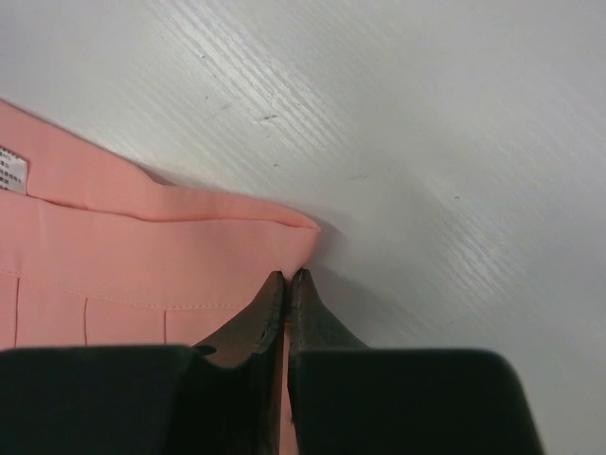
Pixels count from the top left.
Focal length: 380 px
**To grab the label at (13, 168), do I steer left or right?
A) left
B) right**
A

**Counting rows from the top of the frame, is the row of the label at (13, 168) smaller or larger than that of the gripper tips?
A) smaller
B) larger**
A

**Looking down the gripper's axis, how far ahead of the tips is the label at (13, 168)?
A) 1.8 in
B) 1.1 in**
A

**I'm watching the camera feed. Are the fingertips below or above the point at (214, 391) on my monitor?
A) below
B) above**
B

